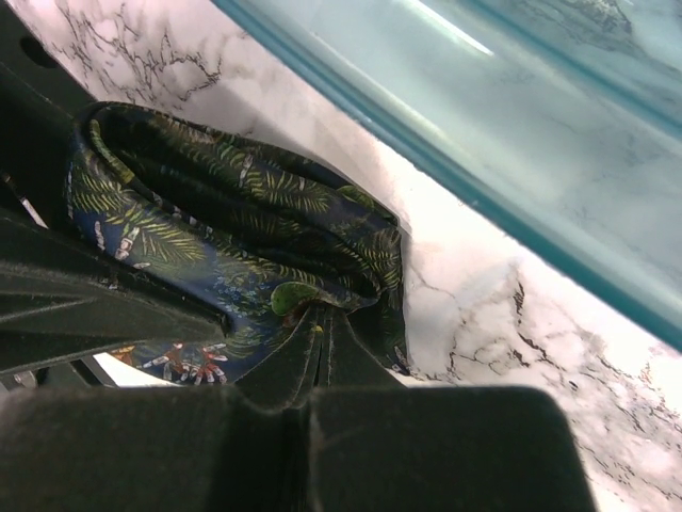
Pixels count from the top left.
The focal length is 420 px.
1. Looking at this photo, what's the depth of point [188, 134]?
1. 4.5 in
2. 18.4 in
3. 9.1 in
1. 4.5 in
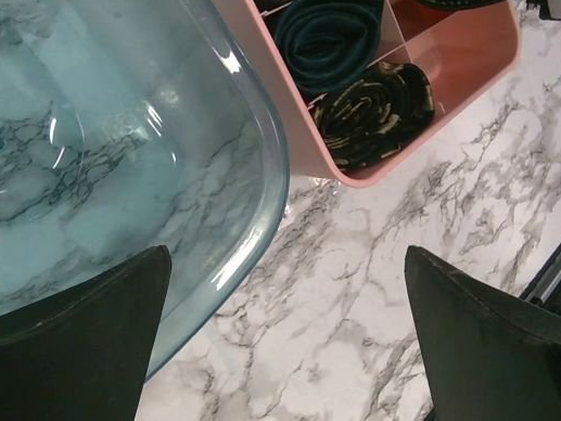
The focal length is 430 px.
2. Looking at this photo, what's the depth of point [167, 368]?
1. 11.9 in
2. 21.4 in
1. 11.9 in
